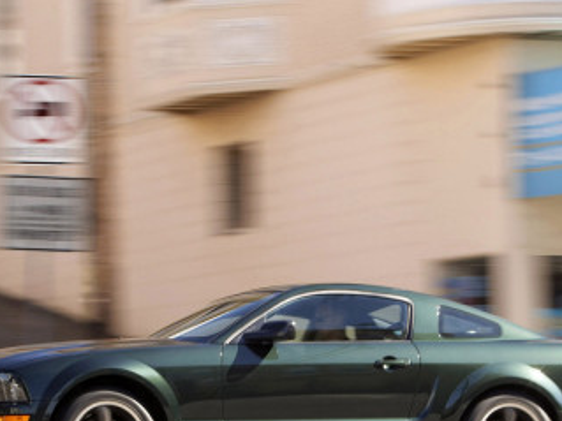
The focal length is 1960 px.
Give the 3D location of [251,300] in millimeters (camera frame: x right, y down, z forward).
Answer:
(-196, 587, 12779)

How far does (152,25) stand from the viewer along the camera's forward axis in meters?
21.5

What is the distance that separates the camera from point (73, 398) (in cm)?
1180

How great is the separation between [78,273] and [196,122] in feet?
9.80

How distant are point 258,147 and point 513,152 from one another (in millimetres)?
4414

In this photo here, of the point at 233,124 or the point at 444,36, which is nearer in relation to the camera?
the point at 444,36

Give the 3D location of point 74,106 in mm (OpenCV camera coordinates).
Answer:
(-1578, -796, 14937)

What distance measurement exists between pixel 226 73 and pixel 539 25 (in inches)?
172

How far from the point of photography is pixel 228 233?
71.9ft

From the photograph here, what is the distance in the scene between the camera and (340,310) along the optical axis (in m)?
12.8

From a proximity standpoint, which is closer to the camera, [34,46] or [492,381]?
[492,381]

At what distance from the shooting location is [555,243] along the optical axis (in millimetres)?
17825

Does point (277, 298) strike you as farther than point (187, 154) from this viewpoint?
No

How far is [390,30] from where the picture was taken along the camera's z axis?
1836 cm

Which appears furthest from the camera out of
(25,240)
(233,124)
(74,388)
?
(233,124)

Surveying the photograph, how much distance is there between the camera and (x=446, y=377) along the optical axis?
12.7 meters

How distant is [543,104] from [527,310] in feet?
6.15

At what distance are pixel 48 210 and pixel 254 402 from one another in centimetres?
336

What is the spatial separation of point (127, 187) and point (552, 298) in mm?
7420

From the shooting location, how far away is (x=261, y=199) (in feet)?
70.0

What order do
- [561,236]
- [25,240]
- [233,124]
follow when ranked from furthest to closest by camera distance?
[233,124] → [561,236] → [25,240]

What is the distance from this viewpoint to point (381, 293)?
1291 centimetres

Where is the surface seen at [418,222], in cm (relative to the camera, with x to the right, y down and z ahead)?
(131, 12, 1871)
